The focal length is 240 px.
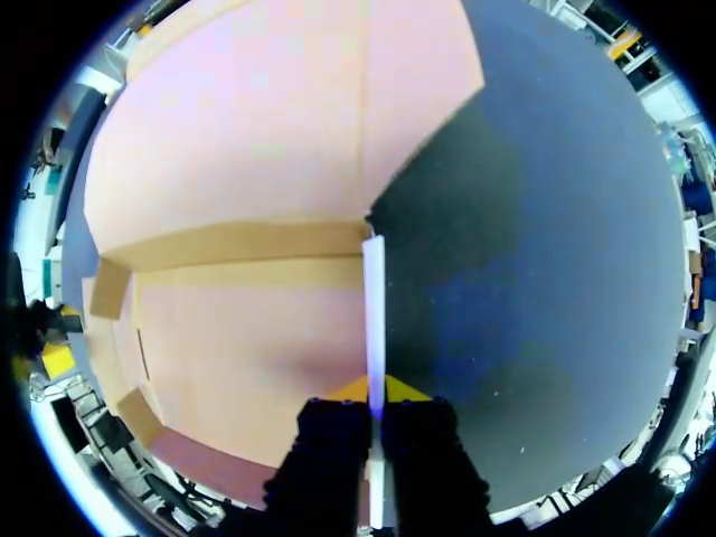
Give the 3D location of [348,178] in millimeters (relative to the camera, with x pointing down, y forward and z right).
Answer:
(-51, 102, -12)

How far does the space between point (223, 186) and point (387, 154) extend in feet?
0.307

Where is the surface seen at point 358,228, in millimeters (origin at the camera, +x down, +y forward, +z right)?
(-26, 104, -7)

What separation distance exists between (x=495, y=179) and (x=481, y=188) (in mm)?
11

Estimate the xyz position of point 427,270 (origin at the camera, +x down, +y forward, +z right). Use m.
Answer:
(-0.008, 0.105, 0.025)

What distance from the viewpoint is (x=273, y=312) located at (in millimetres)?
107

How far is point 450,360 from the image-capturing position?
10.7cm

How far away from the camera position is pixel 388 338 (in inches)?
4.22

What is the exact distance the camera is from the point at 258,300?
10.7 centimetres

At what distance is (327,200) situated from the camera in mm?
103

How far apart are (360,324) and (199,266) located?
0.100m

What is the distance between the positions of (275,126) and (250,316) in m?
0.107

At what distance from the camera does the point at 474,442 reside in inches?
4.32

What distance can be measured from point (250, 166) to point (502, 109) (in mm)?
155

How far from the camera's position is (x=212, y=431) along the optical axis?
11.3 centimetres

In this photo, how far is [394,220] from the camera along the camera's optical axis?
0.105 meters

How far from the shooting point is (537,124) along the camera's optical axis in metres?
0.097
